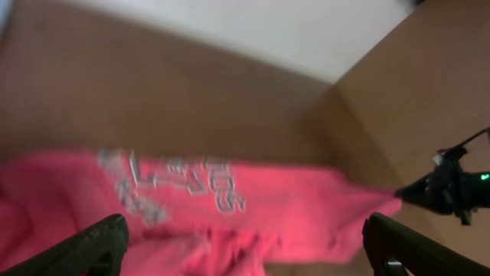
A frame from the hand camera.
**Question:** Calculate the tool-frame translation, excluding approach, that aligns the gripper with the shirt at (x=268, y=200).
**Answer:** It's 0.035 meters to the right and 0.202 meters down in the gripper's frame.

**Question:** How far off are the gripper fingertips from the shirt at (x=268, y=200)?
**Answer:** My estimate: 0.328 meters.

